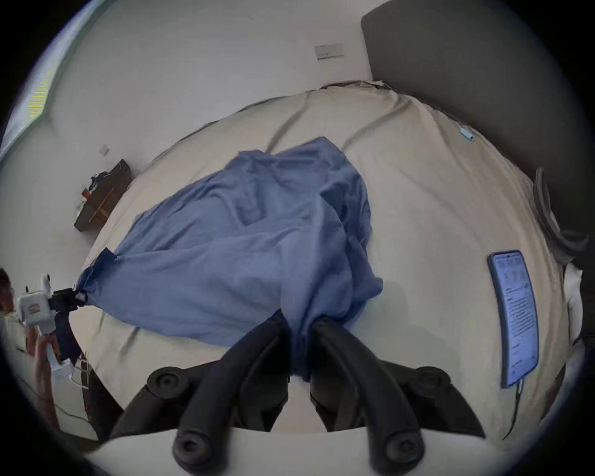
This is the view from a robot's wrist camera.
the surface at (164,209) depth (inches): 15
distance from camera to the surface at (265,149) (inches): 16
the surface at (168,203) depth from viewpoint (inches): 15
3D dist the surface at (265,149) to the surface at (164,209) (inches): 12
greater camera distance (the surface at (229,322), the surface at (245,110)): surface at (245,110)
